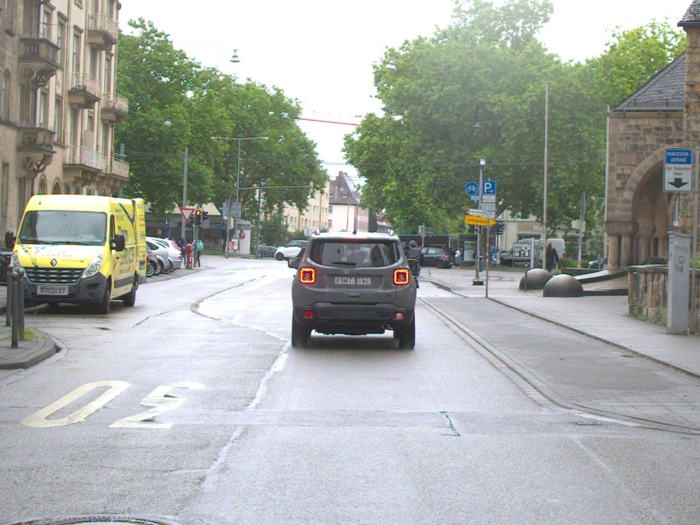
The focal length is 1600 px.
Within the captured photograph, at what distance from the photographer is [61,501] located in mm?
9442

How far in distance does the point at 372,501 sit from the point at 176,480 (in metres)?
1.70

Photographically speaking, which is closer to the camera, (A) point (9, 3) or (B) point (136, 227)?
(B) point (136, 227)

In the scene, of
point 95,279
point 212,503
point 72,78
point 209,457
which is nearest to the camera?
point 212,503

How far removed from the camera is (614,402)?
15800 mm

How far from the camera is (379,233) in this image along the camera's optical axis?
22811 millimetres

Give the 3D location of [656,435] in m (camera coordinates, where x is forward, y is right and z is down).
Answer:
(13.23, 2.53, 1.41)

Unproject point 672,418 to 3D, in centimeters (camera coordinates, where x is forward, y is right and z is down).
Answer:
(1445, 291, 140)

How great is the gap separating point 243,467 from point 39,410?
4246 millimetres

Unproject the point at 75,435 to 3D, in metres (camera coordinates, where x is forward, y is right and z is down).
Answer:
(13.06, -2.23, 1.40)

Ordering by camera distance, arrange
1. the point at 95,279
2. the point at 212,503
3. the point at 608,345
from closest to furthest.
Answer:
the point at 212,503, the point at 608,345, the point at 95,279

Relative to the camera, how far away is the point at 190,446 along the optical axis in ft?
40.2

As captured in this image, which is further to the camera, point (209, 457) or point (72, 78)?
point (72, 78)

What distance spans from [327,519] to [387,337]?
46.6 ft

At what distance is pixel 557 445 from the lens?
485 inches

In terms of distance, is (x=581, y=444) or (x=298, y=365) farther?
(x=298, y=365)

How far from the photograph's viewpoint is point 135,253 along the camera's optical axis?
34147 millimetres

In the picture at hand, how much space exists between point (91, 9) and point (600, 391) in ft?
217

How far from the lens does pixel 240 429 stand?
13261 millimetres

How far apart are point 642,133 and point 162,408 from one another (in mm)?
49127

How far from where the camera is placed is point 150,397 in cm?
1593

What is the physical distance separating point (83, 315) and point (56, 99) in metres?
43.0

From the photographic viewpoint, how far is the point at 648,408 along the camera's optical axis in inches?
599
